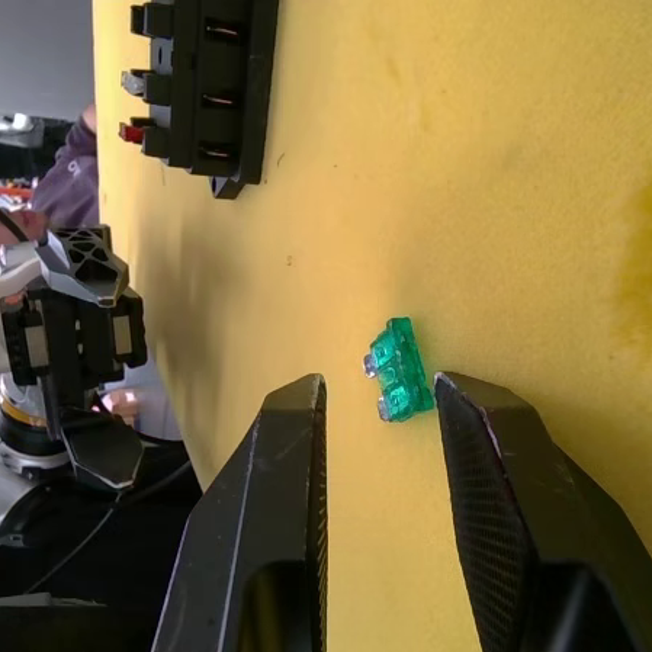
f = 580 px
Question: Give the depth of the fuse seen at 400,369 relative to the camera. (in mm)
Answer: About 109 mm.

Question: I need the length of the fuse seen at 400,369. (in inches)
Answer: About 0.7 in.

